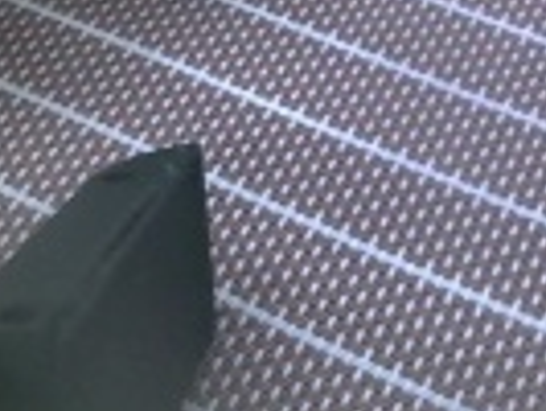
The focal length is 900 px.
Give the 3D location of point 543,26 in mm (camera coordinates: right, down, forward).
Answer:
(38, -25, 121)

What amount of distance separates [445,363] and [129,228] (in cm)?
4.5

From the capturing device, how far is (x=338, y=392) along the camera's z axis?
0.104 meters

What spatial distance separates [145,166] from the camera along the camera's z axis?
8.5 centimetres

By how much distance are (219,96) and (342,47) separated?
0.018 m

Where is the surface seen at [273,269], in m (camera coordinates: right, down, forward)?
(0.001, 0.008, 0.112)

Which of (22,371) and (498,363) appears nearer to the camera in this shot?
(22,371)

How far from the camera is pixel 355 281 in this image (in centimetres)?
10.9

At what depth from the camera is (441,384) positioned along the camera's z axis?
0.102m

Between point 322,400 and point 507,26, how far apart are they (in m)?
0.058

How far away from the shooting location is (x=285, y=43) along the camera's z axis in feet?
0.415

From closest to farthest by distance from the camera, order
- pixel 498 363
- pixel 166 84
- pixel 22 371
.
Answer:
pixel 22 371
pixel 498 363
pixel 166 84

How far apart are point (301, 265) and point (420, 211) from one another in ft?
0.053

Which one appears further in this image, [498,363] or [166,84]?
[166,84]

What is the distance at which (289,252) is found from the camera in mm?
112

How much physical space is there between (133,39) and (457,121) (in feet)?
0.157

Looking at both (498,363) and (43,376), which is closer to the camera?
(43,376)

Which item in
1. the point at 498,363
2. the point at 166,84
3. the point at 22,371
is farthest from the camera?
the point at 166,84

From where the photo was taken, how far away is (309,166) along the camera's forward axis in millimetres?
117

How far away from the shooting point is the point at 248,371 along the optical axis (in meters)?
0.107

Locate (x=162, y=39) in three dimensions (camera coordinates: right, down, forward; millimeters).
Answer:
(-15, -24, 130)

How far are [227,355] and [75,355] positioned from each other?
44 mm

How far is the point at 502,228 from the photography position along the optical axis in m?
0.109
